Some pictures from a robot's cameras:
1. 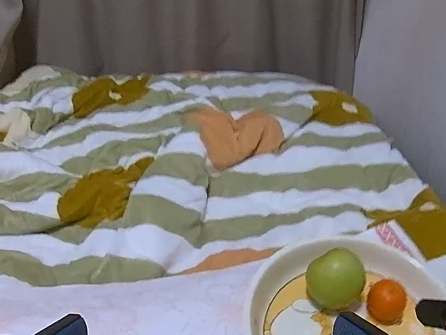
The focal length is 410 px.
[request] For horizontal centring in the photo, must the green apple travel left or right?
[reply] left
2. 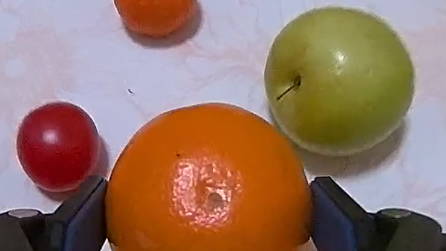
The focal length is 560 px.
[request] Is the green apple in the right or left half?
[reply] right
